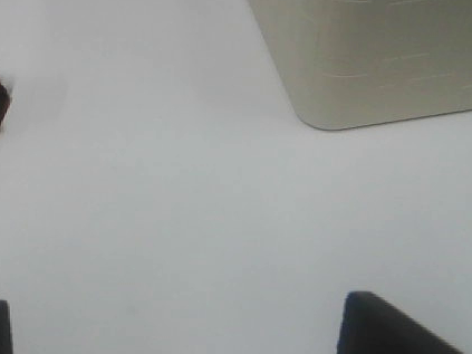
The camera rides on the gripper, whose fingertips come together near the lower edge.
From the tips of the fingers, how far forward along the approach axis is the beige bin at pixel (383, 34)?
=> 12 in
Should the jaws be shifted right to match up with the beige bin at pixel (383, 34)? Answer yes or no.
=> Yes
